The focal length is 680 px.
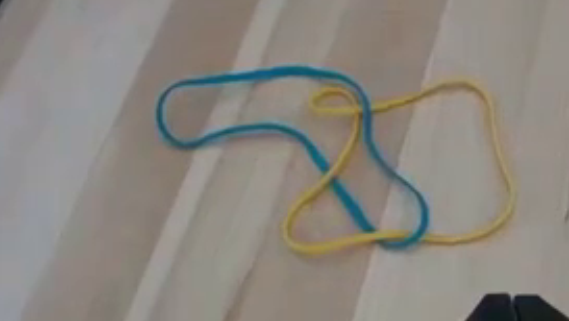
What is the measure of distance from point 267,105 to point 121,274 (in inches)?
3.85

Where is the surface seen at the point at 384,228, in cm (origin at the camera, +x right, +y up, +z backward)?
(4.2, -2.8, -27.6)

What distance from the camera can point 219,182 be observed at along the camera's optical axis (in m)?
0.311

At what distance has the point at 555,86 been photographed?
11.07 inches

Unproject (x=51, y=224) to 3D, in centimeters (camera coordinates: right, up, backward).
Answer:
(-10.1, -2.9, -32.8)

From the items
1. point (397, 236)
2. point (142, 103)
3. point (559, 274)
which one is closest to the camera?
point (559, 274)

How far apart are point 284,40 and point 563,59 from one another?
0.436 ft

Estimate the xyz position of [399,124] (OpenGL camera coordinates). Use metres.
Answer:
(0.051, 0.016, -0.297)

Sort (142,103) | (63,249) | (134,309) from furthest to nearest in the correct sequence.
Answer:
(142,103) > (63,249) > (134,309)

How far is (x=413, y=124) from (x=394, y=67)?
0.105 ft

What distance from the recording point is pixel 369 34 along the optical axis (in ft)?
1.065

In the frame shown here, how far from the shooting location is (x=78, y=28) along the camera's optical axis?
38.2cm

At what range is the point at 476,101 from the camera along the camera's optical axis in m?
0.290

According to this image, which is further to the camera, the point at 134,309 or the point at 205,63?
the point at 205,63

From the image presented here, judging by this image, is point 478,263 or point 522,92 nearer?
point 478,263

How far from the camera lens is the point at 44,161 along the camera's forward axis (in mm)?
346

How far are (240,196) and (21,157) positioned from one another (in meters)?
0.115

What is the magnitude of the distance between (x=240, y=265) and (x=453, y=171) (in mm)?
97

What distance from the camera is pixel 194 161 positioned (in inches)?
12.59

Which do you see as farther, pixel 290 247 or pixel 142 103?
pixel 142 103

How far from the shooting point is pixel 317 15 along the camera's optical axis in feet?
1.114

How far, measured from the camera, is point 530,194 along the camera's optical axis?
0.262 m

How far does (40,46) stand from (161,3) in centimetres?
6.6
